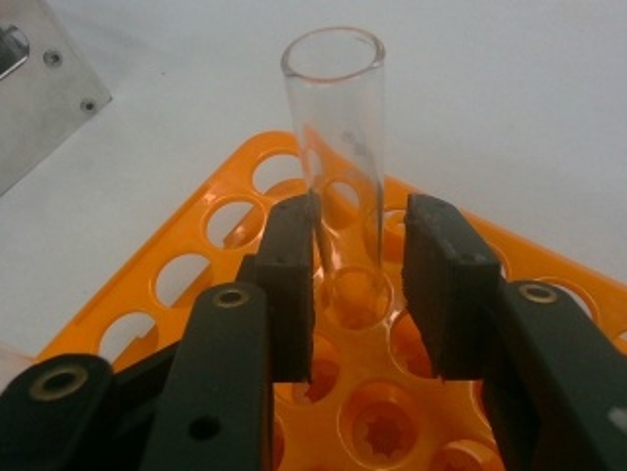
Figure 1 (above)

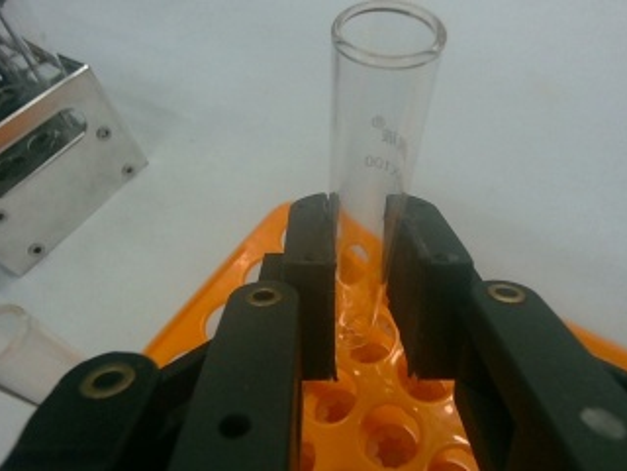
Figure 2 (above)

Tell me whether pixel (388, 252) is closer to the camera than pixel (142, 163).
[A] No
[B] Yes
[B] Yes
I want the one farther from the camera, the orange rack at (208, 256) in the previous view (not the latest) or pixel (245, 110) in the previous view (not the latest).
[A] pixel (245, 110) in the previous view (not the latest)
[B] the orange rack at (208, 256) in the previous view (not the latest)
[A] pixel (245, 110) in the previous view (not the latest)
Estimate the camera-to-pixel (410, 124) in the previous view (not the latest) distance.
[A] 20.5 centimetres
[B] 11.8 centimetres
[A] 20.5 centimetres
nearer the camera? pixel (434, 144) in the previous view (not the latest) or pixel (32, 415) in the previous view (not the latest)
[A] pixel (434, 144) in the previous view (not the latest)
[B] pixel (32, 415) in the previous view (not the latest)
[B] pixel (32, 415) in the previous view (not the latest)
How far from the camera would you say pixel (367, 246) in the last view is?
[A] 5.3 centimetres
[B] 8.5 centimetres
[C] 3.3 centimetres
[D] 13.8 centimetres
[B] 8.5 centimetres
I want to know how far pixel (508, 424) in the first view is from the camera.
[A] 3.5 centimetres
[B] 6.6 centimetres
[B] 6.6 centimetres
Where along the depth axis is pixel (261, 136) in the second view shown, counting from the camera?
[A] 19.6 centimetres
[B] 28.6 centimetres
[B] 28.6 centimetres
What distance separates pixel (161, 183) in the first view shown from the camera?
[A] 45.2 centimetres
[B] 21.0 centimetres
[B] 21.0 centimetres
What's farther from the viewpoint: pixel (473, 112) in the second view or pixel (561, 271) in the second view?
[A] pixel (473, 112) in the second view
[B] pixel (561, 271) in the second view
[A] pixel (473, 112) in the second view
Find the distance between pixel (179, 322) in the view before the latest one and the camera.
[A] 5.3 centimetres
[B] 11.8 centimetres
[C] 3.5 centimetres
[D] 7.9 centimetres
[B] 11.8 centimetres
